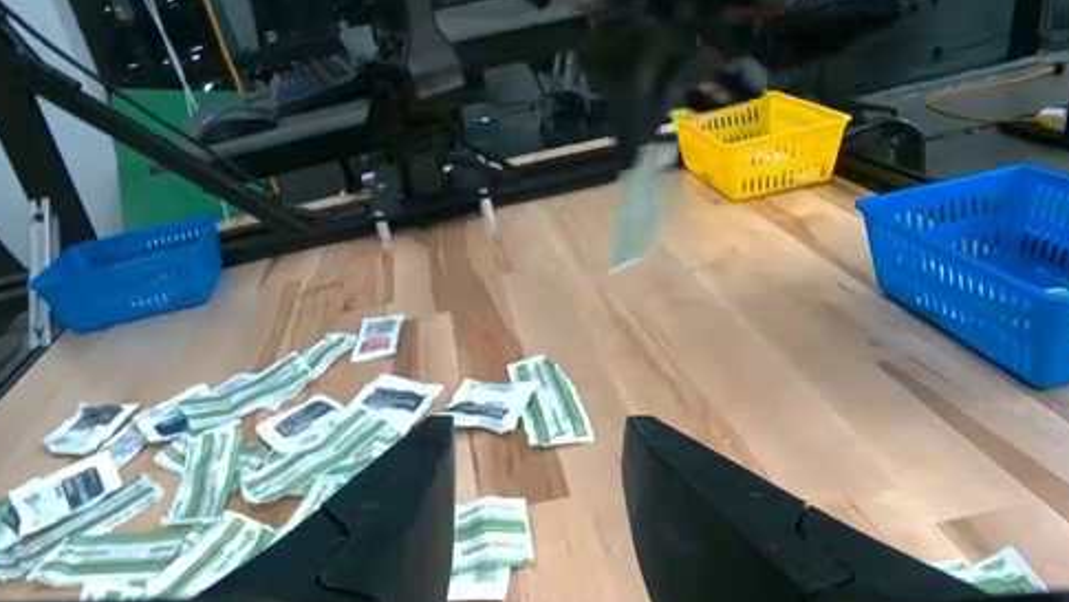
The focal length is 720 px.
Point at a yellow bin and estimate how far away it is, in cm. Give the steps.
Pixel: (759, 146)
Endpoints: (683, 160), (845, 127)
Apparent size = √((845 − 683)² + (160 − 127)²) = 165 px
Real size ≈ 14.7 cm
Distance from the camera = focal length × real size / apparent size = 720 × 14.7 / 165 = 64.1 cm
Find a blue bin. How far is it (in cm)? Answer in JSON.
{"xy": [1023, 252], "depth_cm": 43.4}
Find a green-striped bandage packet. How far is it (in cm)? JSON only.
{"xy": [137, 497], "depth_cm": 39.5}
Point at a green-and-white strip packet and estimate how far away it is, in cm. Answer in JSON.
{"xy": [98, 559], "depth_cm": 35.4}
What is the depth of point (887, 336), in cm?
39.8
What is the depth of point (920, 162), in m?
0.624
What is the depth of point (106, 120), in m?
0.661
